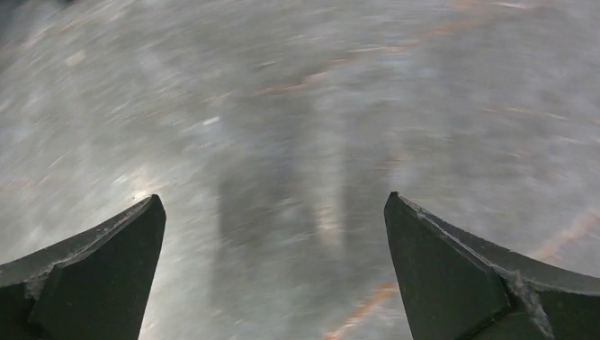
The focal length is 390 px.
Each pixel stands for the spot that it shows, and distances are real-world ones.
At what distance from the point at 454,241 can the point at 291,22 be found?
14.6 cm

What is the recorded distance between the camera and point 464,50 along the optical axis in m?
0.206

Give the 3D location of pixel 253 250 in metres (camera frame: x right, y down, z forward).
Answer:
(-0.024, 0.041, 0.197)

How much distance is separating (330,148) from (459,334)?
12.1 cm

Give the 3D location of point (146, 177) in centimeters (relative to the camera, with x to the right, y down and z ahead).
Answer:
(-7.9, 0.4, 19.6)

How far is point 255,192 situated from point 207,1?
0.341ft

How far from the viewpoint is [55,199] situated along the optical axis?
19.3cm

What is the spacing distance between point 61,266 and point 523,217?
206mm

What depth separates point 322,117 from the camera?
20.1 cm

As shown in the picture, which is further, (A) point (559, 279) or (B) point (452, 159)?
(B) point (452, 159)

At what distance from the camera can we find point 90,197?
0.194m

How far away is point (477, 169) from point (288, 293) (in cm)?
11.5

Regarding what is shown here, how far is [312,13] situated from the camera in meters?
0.203

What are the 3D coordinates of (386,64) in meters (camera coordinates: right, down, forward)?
(0.045, -0.055, 0.204)

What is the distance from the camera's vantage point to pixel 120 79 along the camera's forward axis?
7.77 inches

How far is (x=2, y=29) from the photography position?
19.6 centimetres

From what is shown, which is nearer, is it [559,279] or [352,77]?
[559,279]

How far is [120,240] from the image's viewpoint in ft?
0.349

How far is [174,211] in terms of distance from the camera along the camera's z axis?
19.6 cm

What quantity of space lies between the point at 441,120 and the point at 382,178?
1.70 inches
